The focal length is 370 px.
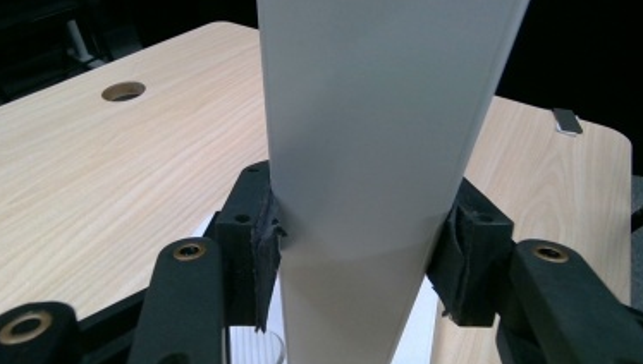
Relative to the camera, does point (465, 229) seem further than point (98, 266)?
No

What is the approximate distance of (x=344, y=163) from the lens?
0.076m

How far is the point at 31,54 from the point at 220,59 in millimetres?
1763

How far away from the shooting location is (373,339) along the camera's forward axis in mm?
116

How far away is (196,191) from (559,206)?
30.5cm

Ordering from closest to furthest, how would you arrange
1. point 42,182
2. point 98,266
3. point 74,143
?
point 98,266, point 42,182, point 74,143

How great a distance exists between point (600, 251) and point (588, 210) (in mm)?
45

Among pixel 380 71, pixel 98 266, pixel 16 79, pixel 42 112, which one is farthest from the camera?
pixel 16 79

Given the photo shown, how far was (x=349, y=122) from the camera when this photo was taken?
0.070 metres

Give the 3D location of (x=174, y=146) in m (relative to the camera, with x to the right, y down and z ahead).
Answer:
(-0.143, -0.034, 0.361)

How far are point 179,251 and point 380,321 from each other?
0.207ft

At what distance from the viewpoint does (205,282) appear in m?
0.061

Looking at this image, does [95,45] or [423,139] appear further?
[95,45]

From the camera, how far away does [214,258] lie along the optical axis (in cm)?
6.7

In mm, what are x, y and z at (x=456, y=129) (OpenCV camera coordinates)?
(24, -10, 68)

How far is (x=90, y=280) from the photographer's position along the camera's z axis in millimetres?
250

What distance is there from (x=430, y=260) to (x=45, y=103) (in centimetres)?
48.3

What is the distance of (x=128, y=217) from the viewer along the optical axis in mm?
293

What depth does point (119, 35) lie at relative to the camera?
6.904 feet

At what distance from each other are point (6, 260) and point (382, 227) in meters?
0.298

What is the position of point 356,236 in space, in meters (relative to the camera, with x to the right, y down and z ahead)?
(0.008, 0.013, 0.088)

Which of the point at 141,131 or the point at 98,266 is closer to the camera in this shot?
the point at 98,266

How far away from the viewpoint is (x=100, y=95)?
0.431 m
